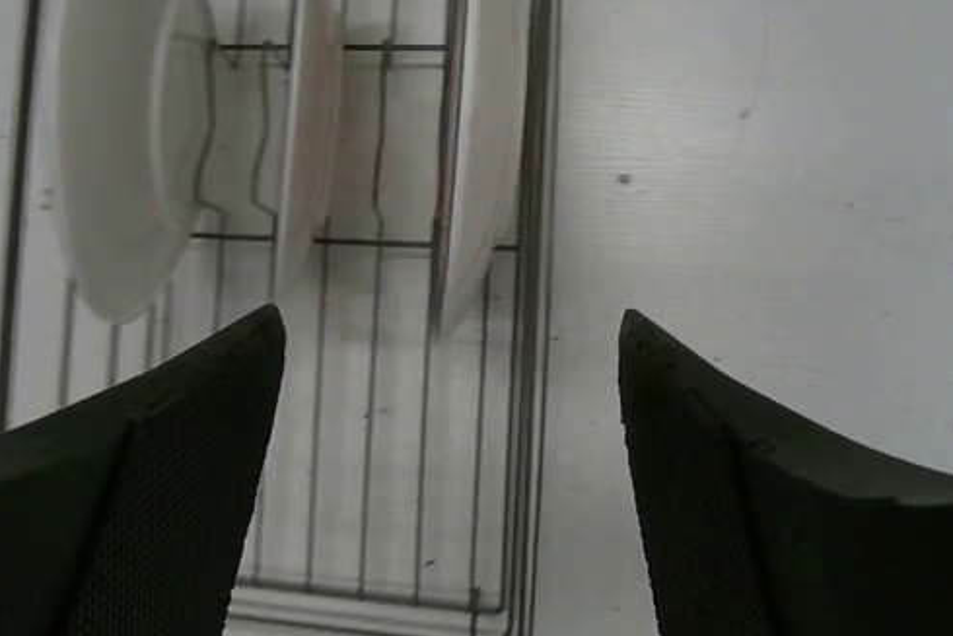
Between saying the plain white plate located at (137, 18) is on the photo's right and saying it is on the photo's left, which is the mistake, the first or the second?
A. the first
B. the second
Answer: A.
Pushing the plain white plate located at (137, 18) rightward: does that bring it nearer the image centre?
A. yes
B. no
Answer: A.
